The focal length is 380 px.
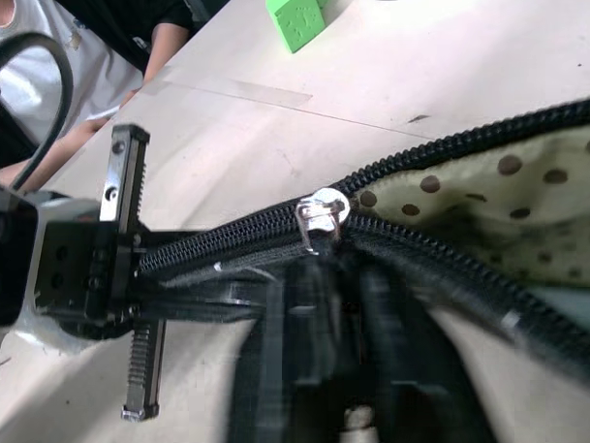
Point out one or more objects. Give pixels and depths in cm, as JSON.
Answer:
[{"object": "silver zipper slider", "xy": [321, 214], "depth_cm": 8.1}]

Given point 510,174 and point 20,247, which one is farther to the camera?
point 20,247

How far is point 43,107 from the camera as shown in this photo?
0.78 m

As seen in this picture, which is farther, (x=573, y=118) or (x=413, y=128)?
(x=413, y=128)

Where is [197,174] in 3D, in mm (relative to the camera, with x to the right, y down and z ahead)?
(-93, -44, 362)

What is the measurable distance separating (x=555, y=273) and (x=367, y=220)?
4.5cm

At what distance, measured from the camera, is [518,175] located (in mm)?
76

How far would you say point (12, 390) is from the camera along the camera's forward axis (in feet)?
1.02

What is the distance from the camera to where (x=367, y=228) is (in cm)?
8.0

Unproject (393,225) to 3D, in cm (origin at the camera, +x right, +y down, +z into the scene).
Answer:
(2.0, 0.1, 7.9)

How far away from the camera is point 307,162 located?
297 millimetres

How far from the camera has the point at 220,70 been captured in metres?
0.47

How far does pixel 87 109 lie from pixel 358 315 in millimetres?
910

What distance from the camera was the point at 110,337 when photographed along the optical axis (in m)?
0.15

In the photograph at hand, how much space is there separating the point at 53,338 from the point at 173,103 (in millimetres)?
394

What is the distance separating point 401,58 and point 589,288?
27.3 cm

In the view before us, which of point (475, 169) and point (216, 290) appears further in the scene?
point (216, 290)

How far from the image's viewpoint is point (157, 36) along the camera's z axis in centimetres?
87.2
